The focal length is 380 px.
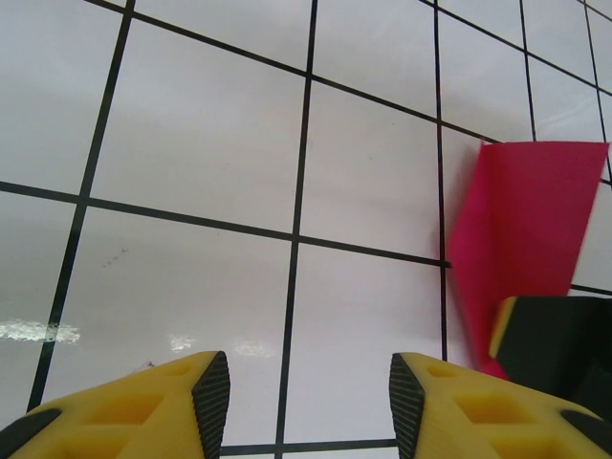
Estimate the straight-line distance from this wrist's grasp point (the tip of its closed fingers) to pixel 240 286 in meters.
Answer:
0.094

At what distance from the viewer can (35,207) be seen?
0.506 feet

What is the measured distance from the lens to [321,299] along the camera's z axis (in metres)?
0.197

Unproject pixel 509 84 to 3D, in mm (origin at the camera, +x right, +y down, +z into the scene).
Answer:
(167, -120, 305)

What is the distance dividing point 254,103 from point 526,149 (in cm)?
17.2

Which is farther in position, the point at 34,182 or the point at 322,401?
the point at 322,401

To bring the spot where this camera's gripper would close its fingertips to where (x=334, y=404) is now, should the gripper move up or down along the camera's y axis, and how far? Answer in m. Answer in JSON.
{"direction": "down", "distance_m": 0.052}

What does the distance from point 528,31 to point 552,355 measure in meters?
0.304

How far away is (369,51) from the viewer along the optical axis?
0.818ft

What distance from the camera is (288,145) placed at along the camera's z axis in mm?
209

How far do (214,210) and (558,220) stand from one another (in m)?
0.195

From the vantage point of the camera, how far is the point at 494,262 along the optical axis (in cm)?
24.2

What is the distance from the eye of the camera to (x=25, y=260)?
0.488ft

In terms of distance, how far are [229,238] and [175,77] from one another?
3.41 inches

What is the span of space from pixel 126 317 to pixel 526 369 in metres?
0.180

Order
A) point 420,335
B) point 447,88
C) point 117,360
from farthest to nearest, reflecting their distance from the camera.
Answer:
point 447,88, point 420,335, point 117,360

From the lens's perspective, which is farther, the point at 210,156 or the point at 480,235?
the point at 480,235

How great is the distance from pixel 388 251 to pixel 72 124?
0.172m

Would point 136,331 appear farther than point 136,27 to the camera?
No

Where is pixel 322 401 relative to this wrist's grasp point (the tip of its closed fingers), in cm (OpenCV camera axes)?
(0.8, 4.9, 9.2)

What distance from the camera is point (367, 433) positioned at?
0.630 feet

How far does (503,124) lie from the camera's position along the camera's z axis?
291 mm

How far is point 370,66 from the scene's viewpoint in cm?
24.7

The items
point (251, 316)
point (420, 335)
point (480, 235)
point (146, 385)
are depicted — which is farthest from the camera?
point (480, 235)

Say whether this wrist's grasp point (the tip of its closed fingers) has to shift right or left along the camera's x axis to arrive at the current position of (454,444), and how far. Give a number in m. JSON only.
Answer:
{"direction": "right", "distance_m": 0.021}

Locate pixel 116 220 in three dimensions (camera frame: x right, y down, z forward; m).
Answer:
(-0.083, -0.005, 0.166)

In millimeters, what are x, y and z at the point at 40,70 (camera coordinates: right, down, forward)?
(-117, -72, 166)
